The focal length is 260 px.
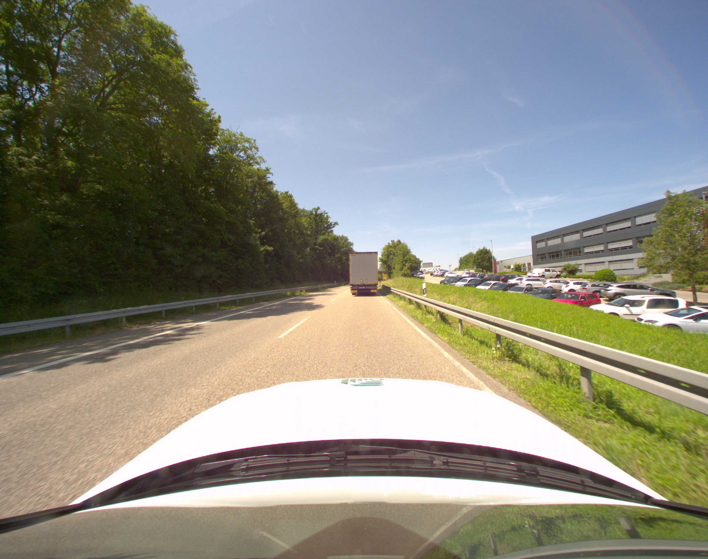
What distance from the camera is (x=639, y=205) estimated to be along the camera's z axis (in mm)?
43003

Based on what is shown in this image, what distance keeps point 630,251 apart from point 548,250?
19162mm

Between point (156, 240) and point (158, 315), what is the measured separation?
9214 millimetres

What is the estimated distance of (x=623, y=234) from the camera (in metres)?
46.0

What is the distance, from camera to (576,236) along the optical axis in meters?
55.8

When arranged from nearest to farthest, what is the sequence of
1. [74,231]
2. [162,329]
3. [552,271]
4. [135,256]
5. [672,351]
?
[672,351] < [162,329] < [74,231] < [135,256] < [552,271]

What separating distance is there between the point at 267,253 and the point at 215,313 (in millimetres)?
19629

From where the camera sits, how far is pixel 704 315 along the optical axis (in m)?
13.1

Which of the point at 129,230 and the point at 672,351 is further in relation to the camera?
the point at 129,230

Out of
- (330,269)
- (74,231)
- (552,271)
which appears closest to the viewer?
(74,231)

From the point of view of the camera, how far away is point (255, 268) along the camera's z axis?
29851mm

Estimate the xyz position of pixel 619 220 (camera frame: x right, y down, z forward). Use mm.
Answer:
(45901, -9984, 46679)

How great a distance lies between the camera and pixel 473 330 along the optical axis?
7.95m

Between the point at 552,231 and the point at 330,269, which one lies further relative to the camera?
the point at 330,269

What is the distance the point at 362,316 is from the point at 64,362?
8.23m

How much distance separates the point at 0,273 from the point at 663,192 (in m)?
38.5

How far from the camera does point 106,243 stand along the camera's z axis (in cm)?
1321

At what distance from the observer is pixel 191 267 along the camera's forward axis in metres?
19.1

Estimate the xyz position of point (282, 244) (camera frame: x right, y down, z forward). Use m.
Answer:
(-10.60, -4.63, 36.71)

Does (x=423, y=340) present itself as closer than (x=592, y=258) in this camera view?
Yes

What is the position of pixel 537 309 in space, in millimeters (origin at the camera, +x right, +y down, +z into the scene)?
(7960, 1383, 11790)

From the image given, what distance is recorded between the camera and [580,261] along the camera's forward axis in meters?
54.8

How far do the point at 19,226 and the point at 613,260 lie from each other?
69860 mm
